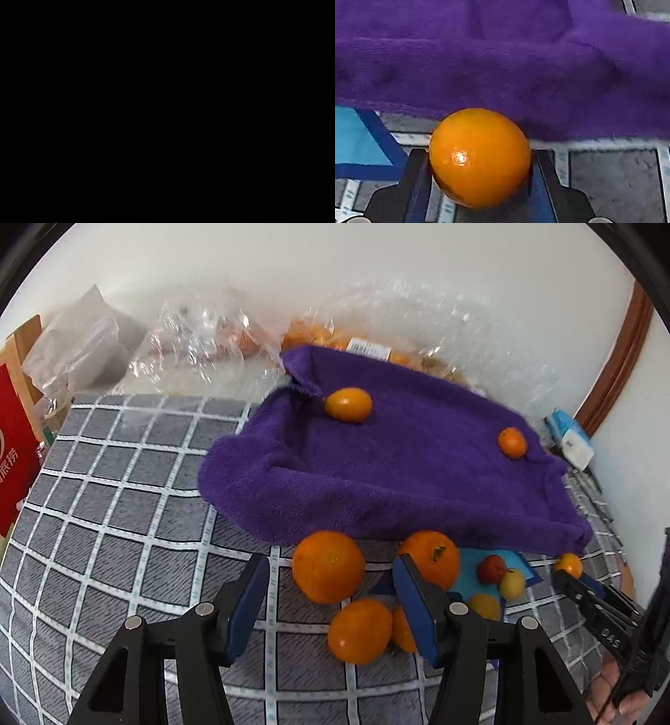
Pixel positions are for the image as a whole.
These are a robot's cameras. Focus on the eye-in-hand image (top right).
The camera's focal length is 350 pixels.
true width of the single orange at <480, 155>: 3.1 cm.
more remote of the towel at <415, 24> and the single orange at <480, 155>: The towel.
